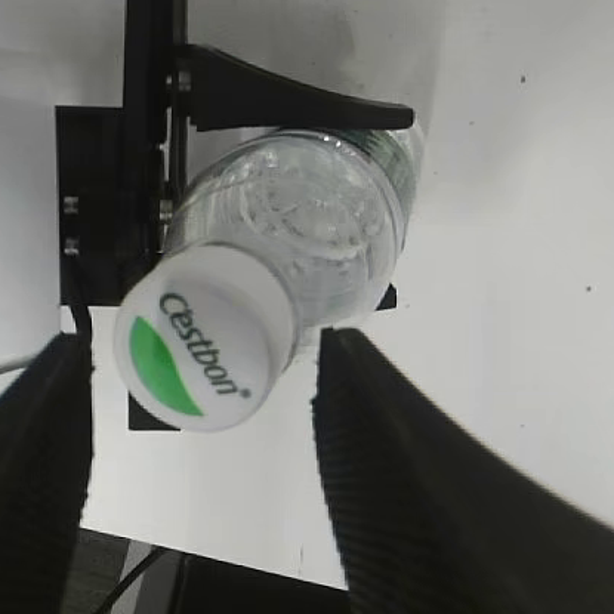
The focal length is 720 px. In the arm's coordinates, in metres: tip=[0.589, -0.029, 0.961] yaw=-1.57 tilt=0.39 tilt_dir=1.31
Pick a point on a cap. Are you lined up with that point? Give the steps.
Cap: at (204, 336)
Going straight down, the gripper lands at: (212, 373)
Error right in the picture ≈ -0.002 m
Error up in the picture ≈ 0.007 m
Picture right, in the arm's axes = (cos(yaw), sin(yaw)) = (cos(-1.57), sin(-1.57)) = (0.001, -1.000)
Picture up, in the arm's axes = (-sin(yaw), cos(yaw)) = (1.000, 0.001)
Move = error right × picture right + error up × picture up = -0.002 × (0.001, -1.000) + 0.007 × (1.000, 0.001) = (0.007, 0.002) m
New position = tip + move = (0.589, -0.029) + (0.007, 0.002) = (0.596, -0.027) m
Length of the move = √(0.007² + 0.002²) = 0.007 m
Lined up (within 0.02 m)? 0.007 < 0.02, so yes
